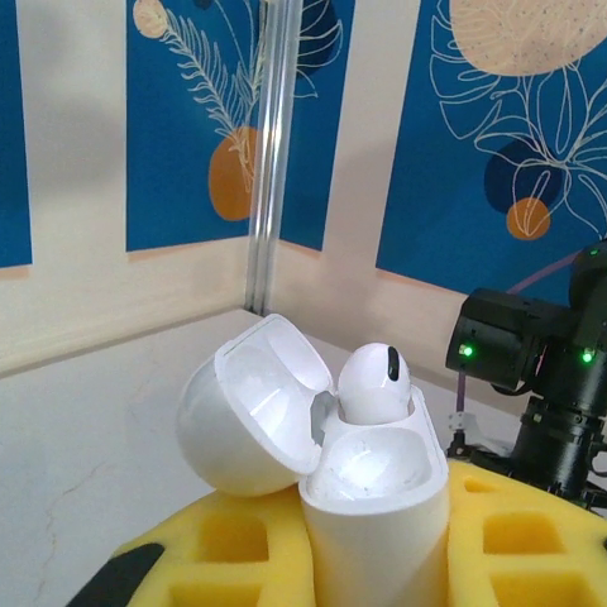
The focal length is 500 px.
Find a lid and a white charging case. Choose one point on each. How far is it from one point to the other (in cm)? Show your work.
Lid: at (239, 407), depth ≈ 6.4 cm
White charging case: at (376, 506), depth ≈ 5.9 cm
Difference across the image ≈ 2.1 cm
Depth difference = 6.4 - 5.9 = 0.5 cm
Distance = √(difference across the image² + depth difference²) = √(2.1² + 0.5²) = 2.2 cm
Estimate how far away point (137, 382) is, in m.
0.618
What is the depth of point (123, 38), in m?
0.619
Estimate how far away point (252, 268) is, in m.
0.945
